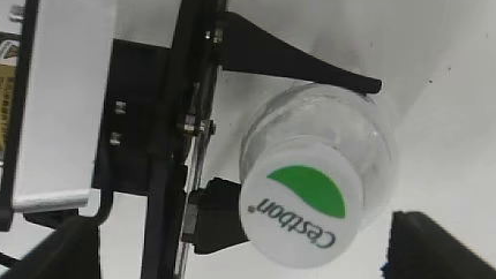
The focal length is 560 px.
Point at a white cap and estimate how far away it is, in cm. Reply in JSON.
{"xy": [302, 191], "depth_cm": 14.3}
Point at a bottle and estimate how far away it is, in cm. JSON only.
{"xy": [318, 151], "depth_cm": 14.6}
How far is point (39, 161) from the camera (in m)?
0.168
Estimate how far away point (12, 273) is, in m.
0.093
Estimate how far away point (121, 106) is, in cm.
21.6
